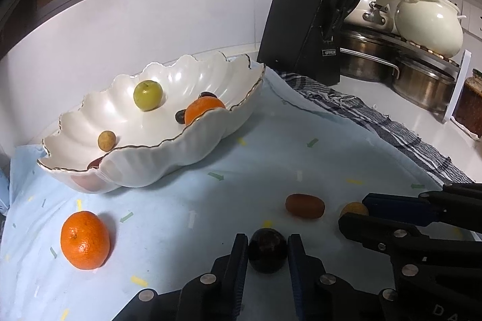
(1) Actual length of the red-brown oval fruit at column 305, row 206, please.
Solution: 2.9 cm.
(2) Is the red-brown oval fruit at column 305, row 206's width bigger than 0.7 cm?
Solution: Yes.
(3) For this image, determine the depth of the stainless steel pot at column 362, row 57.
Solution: 35.1 cm.
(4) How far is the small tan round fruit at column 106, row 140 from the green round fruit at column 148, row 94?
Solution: 9.5 cm.
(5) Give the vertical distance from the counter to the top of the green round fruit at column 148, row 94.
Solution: 4.9 cm.
